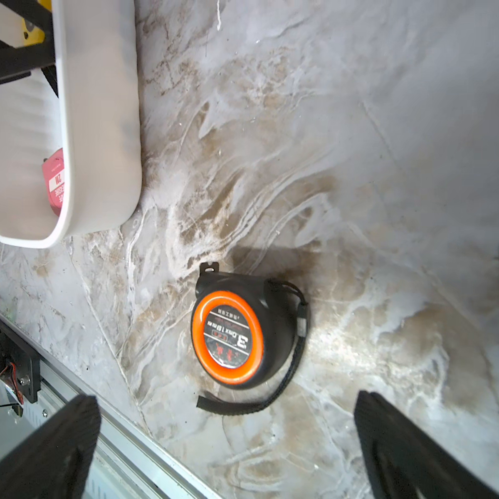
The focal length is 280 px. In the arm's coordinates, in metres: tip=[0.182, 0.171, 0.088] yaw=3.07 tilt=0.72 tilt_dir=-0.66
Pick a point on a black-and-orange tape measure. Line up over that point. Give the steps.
Black-and-orange tape measure: at (237, 337)
Where the gripper would land: (305, 339)
Error right in the image ≈ -0.024 m
Error up in the image ≈ 0.004 m
Image right, in the arm's axes = (cos(yaw), sin(yaw)) = (cos(3.07), sin(3.07)) = (-0.997, 0.072)
Image up, in the arm's axes = (-sin(yaw), cos(yaw)) = (-0.072, -0.997)
Move = error right · image right + error up · image up = -0.024 · (-0.997, 0.072) + 0.004 · (-0.072, -0.997) = (0.024, -0.006) m
Target = tip + move = (0.182, 0.171) + (0.024, -0.006) = (0.206, 0.165) m
Length of the move = √(0.024² + (-0.006)²) = 0.025 m
Lined up already (within 0.02 m)? 0.025 ≥ 0.02, so no
